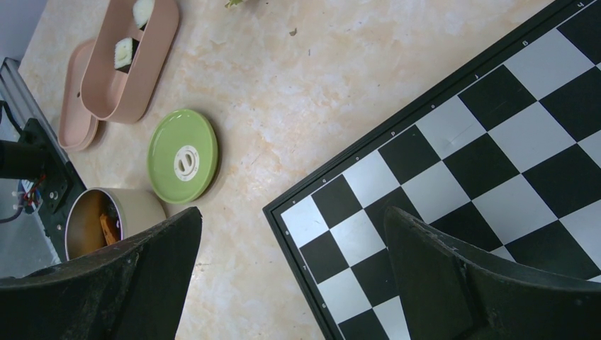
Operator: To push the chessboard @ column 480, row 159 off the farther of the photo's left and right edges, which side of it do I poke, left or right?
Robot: Right.
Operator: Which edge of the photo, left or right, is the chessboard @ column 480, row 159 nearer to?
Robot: Right.
